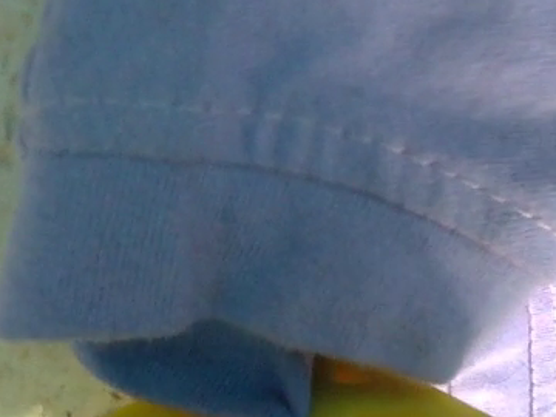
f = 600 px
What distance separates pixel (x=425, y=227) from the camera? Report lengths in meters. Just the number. 0.074
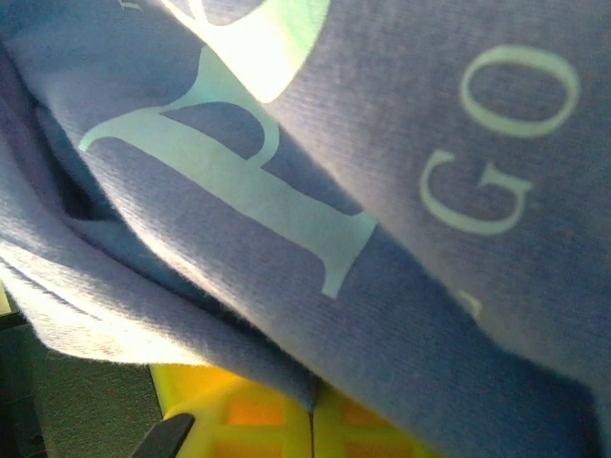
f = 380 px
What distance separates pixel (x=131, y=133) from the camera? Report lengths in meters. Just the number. 0.069
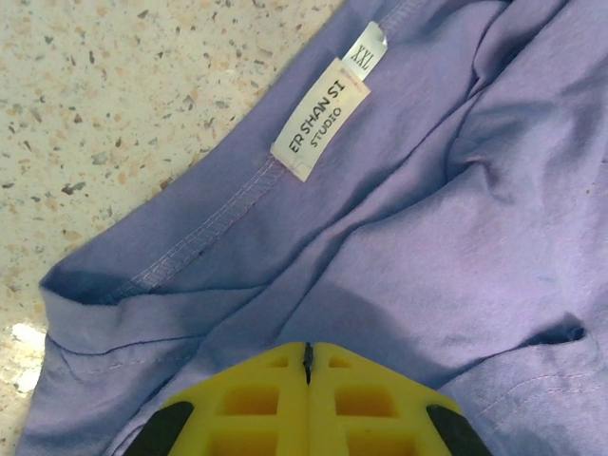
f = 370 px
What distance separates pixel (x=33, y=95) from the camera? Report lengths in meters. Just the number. 0.104
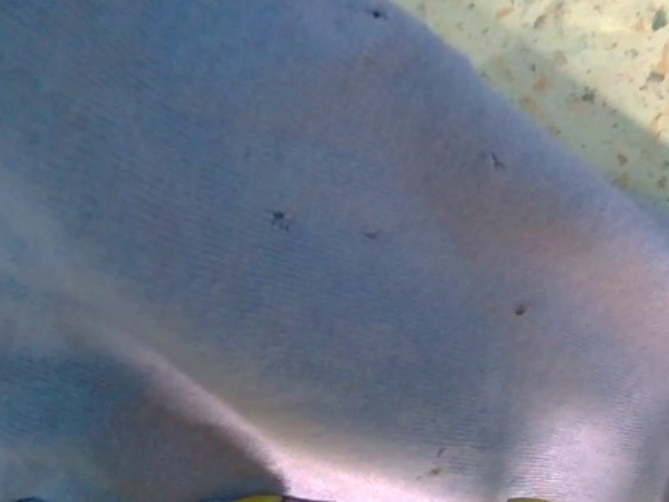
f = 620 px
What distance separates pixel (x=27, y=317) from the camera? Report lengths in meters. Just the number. 0.074
